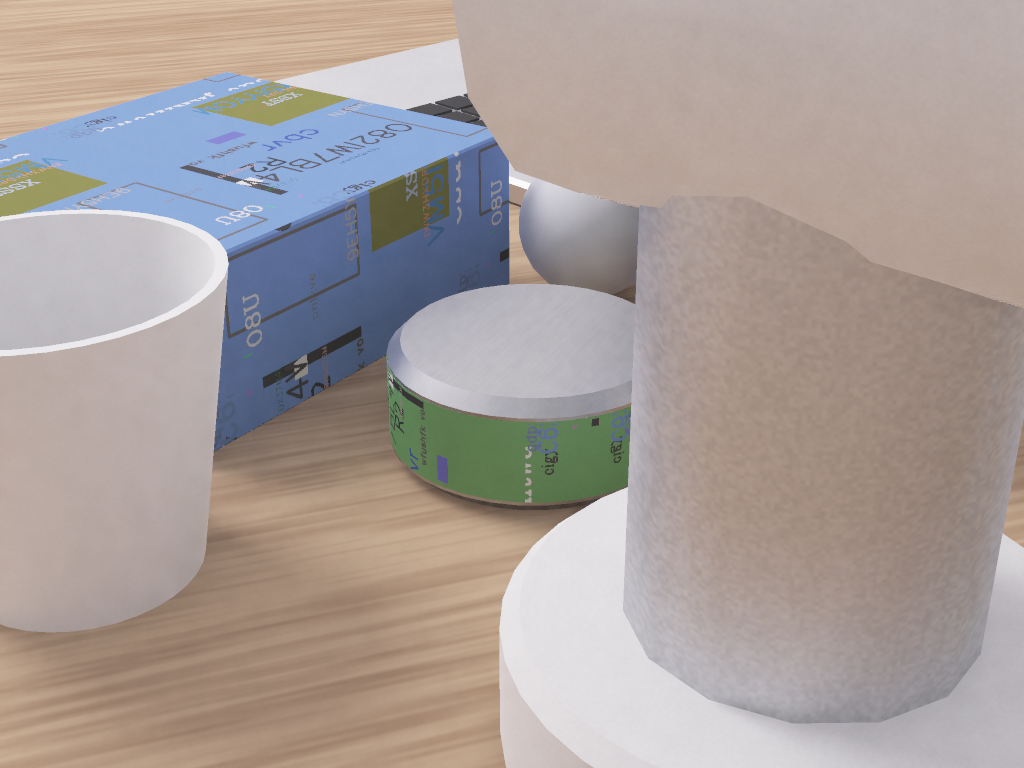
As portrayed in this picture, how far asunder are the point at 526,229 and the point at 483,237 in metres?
0.016

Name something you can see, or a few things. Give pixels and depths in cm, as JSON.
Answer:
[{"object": "box", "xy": [288, 217], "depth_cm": 43.3}]

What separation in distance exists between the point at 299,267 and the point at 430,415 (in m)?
0.075

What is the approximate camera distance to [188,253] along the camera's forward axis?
14.47 inches

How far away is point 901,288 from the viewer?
8.98 inches

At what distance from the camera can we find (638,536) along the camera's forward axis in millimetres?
282

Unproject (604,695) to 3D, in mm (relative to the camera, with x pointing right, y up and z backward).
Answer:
(18, -59, -275)

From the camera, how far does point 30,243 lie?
1.237 feet

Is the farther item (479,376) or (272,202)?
(272,202)

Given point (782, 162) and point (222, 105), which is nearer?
point (782, 162)

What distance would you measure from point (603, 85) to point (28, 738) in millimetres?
195

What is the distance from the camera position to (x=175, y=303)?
376mm

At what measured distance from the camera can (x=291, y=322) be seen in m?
0.441

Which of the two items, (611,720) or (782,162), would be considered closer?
(782,162)

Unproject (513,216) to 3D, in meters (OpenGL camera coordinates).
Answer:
(0.001, 0.070, -0.603)

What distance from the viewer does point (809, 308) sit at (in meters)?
0.232

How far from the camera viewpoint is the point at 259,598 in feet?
1.190

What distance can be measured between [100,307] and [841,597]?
0.220 metres
